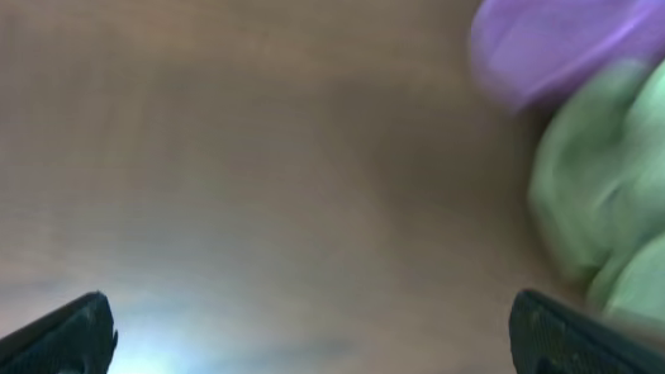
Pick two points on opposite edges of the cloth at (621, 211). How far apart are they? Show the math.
True size ≈ 15.2 cm
Endpoints: (621, 64), (621, 313)
Size in pixels = 313 - 64 = 249 px
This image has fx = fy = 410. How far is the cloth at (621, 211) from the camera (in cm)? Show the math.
Distance from the camera = focal length × true size / size in pixels = 410 × 15.2 / 249 = 25.0 cm
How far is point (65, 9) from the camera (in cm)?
34.2
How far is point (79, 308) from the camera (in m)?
0.083
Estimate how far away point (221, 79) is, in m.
0.319
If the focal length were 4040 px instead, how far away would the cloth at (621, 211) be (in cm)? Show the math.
Distance from the camera = focal length × true size / size in pixels = 4040 × 15.2 / 249 = 246.6 cm
